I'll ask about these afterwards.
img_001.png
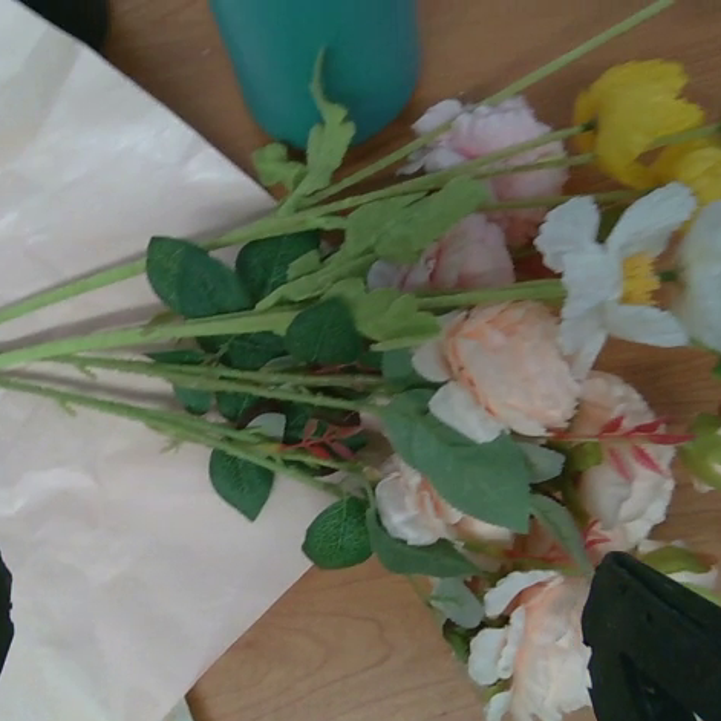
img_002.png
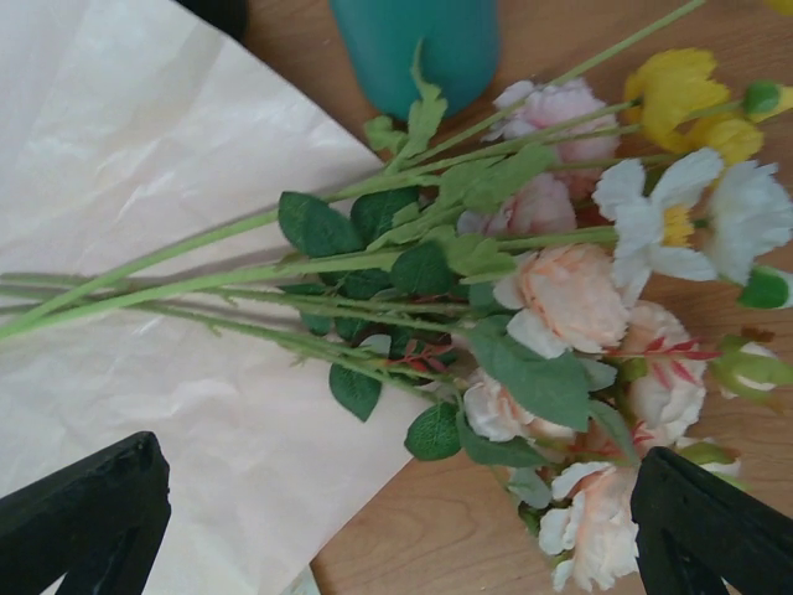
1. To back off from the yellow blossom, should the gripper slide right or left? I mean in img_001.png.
left
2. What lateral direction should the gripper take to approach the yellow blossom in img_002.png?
right
